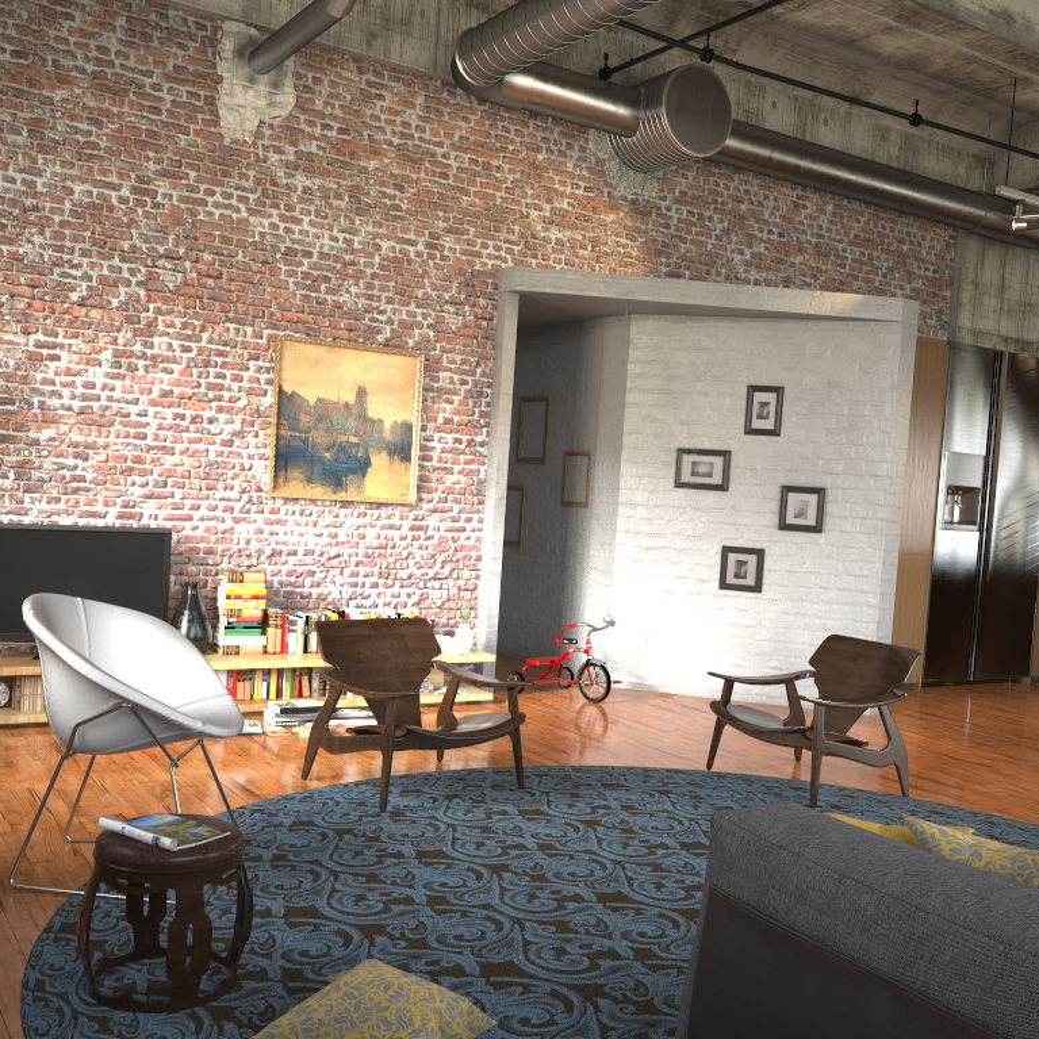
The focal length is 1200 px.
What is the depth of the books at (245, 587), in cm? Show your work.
Edge pixels: (229, 587), (265, 587)
Actual size ~ 23.5 cm
Size in the image = 265 - 229 = 36 px
Depth = focal length * actual size / size in the image = 1200 * 23.5 / 36 = 783.3 cm
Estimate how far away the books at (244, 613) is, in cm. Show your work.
Edge pixels: (220, 614), (263, 614)
Actual size ~ 27.5 cm
Size in the image = 263 - 220 = 43 px
Depth = focal length * actual size / size in the image = 1200 * 27.5 / 43 = 767.4 cm
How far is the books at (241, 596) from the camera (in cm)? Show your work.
Edge pixels: (217, 594), (266, 595)
Actual size ~ 31.5 cm
Size in the image = sqrt((266 - 217)**2 + (595 - 594)**2) = 49 px
Depth = focal length * actual size / size in the image = 1200 * 31.5 / 49 = 771.4 cm
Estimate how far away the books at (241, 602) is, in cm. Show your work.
Edge pixels: (217, 601), (265, 601)
Actual size ~ 30.7 cm
Size in the image = 265 - 217 = 48 px
Depth = focal length * actual size / size in the image = 1200 * 30.7 / 48 = 767.5 cm
